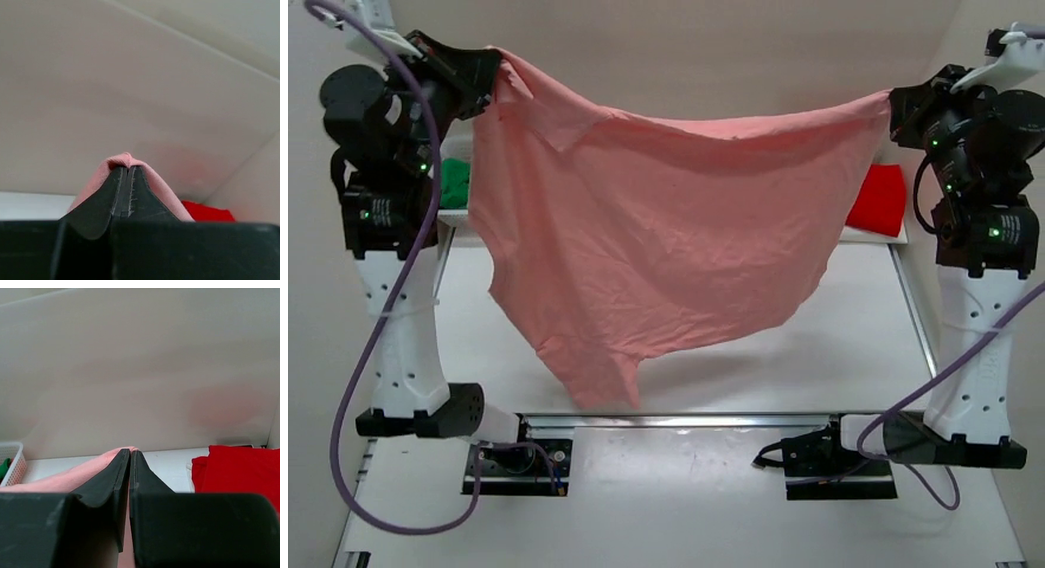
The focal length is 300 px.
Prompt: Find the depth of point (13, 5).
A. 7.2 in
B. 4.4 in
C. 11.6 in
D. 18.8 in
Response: D.

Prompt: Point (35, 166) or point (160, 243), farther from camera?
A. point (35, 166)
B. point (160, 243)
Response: A.

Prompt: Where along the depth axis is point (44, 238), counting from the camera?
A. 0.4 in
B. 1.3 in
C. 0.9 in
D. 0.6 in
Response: B.

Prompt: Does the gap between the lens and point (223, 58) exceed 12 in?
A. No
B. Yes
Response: B.

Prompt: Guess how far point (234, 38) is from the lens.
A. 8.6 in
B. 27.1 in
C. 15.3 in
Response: B.

